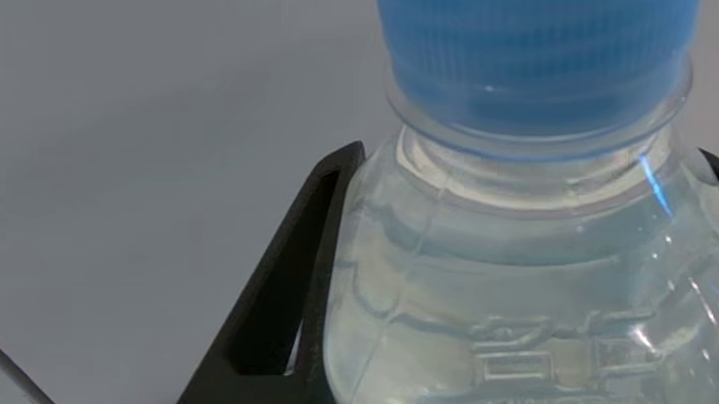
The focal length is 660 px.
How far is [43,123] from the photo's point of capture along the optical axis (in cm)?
16.5

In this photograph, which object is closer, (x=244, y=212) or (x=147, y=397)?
(x=244, y=212)

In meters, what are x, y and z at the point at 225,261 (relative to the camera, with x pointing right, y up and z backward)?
(-0.039, -0.018, -0.211)

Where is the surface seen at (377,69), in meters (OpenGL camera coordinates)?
(0.006, 0.037, -0.185)

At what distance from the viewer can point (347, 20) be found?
173 mm

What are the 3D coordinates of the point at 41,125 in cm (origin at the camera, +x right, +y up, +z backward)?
(-7.2, 1.8, -16.5)

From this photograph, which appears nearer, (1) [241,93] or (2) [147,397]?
(1) [241,93]

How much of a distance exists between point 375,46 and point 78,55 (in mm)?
70

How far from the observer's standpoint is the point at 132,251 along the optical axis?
0.197m

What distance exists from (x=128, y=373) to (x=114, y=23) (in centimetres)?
12.0

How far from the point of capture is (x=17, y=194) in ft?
0.573

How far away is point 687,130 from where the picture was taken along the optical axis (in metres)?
0.252

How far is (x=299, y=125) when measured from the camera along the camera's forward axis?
0.617 feet

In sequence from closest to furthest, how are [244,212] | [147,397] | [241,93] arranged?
[241,93]
[244,212]
[147,397]

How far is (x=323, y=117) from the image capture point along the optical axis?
7.42 inches

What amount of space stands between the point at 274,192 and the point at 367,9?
2.39 inches

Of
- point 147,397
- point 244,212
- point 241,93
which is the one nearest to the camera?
point 241,93

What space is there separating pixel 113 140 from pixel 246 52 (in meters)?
0.039

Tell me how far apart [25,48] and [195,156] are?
46 mm

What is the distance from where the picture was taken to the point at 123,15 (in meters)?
0.155

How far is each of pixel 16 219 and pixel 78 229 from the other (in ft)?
0.045

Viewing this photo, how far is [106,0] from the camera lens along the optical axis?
152mm
